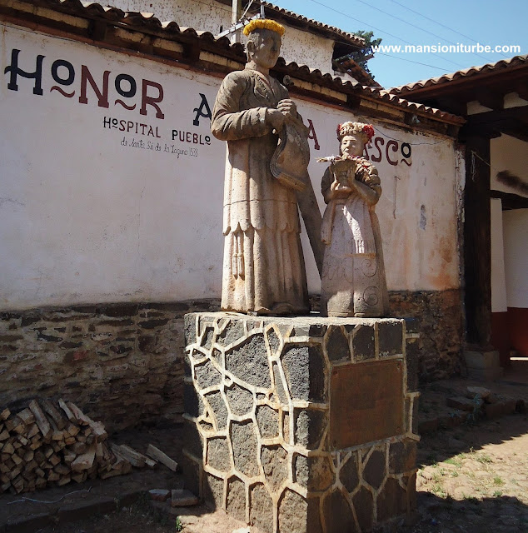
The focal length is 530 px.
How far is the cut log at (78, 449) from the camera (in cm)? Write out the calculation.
Edges: (69, 448), (87, 448)
True span ≈ 14.3 cm
Span in the image = 87 - 69 = 18 px
Depth = focal length * true span / span in the image = 530 * 14.3 / 18 = 421.1 cm
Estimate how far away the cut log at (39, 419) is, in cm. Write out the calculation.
Edges: (31, 400), (50, 437)
True span ≈ 33.3 cm
Span in the image = sqrt((50 - 31)^2 + (437 - 400)^2) = 42 px
Depth = focal length * true span / span in the image = 530 * 33.3 / 42 = 420.2 cm
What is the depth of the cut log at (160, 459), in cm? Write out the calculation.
Edges: (147, 448), (177, 469)
True span ≈ 32.2 cm
Span in the image = sqrt((177 - 147)^2 + (469 - 448)^2) = 37 px
Depth = focal length * true span / span in the image = 530 * 32.2 / 37 = 461.2 cm
